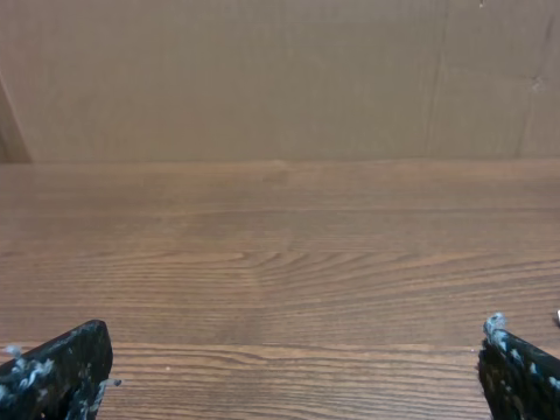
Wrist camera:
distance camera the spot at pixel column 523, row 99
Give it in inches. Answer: 21.3
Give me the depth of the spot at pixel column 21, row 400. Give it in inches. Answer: 2.7
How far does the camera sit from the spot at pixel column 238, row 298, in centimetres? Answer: 34.9
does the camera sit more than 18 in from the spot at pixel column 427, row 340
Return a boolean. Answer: False
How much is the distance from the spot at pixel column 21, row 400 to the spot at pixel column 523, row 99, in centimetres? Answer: 65.6
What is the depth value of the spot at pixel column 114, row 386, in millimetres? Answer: 279
